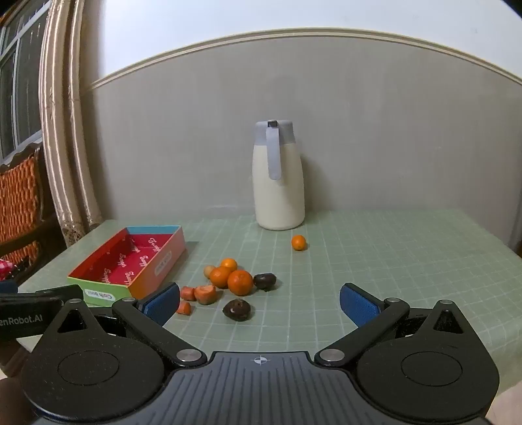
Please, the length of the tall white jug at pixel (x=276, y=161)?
25.9 cm
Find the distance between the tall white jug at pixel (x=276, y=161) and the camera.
49.6 cm
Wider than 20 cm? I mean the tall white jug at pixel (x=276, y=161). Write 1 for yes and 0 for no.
0
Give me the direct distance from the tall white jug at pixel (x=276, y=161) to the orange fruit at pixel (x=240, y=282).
26.0 cm
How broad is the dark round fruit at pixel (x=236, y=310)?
3.6 cm
